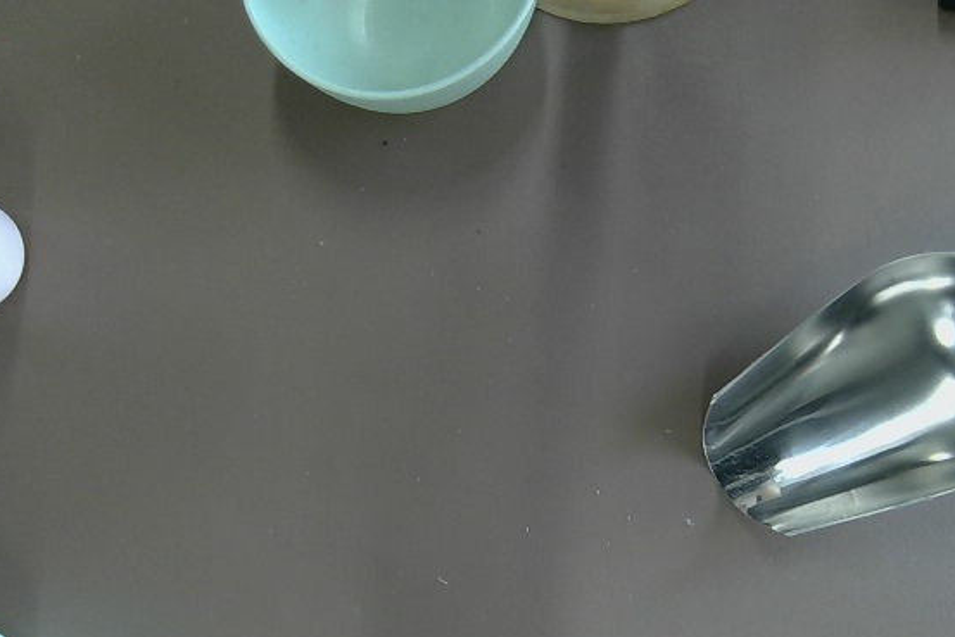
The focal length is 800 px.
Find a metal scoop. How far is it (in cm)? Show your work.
Location: (888, 399)
Edges: (874, 271), (940, 495)
Apparent span = sqrt((940 - 874)^2 + (495 - 271)^2) = 234 px
True span: about 9.9 cm
Depth = focal length * true span / apparent span = 800 * 9.9 / 234 = 33.8 cm
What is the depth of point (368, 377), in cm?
38.7
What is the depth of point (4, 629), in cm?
39.4
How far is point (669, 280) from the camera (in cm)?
37.8
